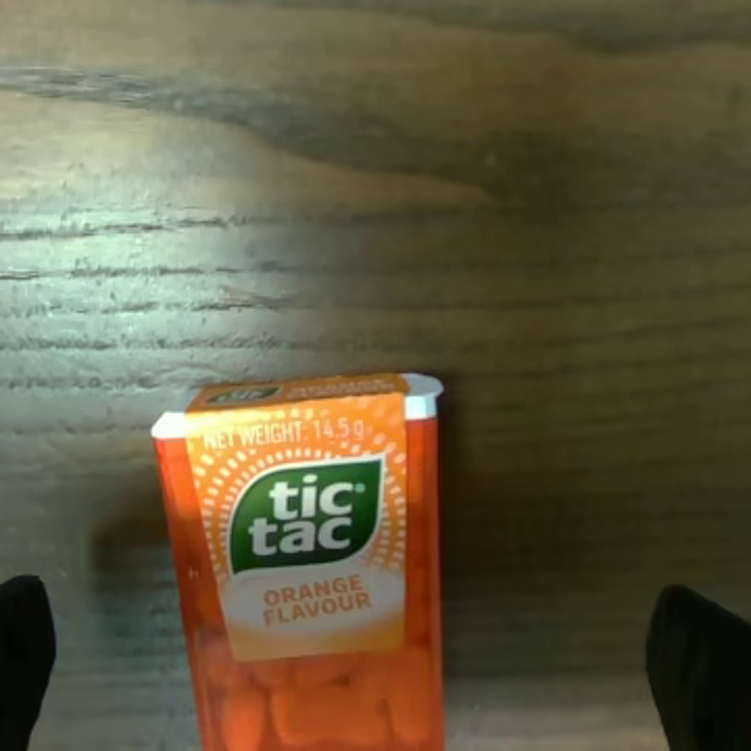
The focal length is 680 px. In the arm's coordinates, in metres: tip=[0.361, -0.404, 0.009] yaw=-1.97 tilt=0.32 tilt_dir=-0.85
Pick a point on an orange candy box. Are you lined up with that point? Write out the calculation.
Orange candy box: at (305, 568)
Going straight down, the gripper lands at: (338, 627)
Offset right in the image ≈ -0.005 m
Offset up in the image ≈ 0.011 m
Image right, in the arm's axes = (cos(yaw), sin(yaw)) = (cos(-1.97), sin(-1.97)) = (-0.389, -0.921)
Image up, in the arm's axes = (-sin(yaw), cos(yaw)) = (0.921, -0.389)
Move = offset right · image right + offset up · image up = -0.005 · (-0.389, -0.921) + 0.011 · (0.921, -0.389) = (0.012, 0.000) m
Target = tip + move = (0.361, -0.404) + (0.012, 0.000) = (0.373, -0.404) m
Distance to move = √(0.012² + 0.000²) = 0.012 m
Lined up (within 0.02 m)? 0.012 < 0.02, so yes
